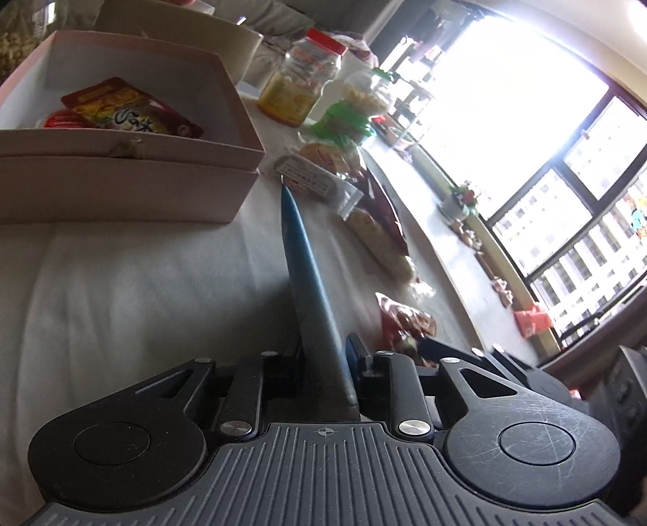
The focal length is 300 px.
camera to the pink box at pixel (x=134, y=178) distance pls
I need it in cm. 14.4 centimetres
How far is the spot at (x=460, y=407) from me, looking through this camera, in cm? 6.9 centimetres
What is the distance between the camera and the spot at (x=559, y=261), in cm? 206.1 centimetres
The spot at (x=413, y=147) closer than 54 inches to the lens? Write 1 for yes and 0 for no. 0
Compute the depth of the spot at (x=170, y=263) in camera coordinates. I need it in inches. 6.7 inches
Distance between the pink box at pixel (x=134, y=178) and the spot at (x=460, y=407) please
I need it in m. 0.187 metres
